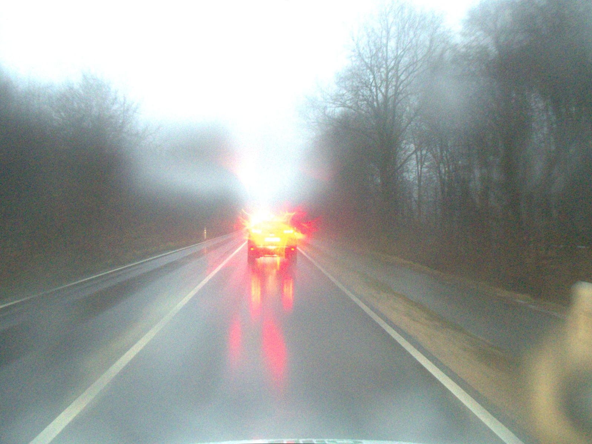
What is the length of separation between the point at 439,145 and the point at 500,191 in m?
6.64

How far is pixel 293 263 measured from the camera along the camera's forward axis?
20.1 m

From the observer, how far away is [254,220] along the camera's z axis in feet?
65.6

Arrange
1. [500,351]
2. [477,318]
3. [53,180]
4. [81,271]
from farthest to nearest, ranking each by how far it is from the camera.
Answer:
[53,180] → [81,271] → [477,318] → [500,351]

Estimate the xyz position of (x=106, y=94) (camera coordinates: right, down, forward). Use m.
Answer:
(-13.29, -8.51, 41.62)

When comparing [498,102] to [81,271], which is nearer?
[81,271]

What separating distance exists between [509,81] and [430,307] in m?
10.9

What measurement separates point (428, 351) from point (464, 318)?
2.90m

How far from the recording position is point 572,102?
19692 mm

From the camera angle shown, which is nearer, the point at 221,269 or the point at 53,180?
the point at 221,269

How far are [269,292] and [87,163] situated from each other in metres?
22.8

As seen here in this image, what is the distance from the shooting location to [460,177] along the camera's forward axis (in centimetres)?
2957

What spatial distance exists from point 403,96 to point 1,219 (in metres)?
28.4

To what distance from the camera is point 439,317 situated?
1014 cm

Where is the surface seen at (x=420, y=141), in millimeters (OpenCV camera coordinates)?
(5543, -3429, 26817)

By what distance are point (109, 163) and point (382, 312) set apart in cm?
3964

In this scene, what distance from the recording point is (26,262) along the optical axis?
2486 centimetres

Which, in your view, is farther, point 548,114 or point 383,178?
point 383,178

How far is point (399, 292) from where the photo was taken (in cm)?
1359

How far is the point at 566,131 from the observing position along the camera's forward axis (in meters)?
18.2

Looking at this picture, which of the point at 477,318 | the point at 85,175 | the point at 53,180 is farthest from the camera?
the point at 85,175

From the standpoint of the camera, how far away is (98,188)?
40996 millimetres

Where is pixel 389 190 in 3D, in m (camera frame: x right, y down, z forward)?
(6.88, -2.24, 44.39)
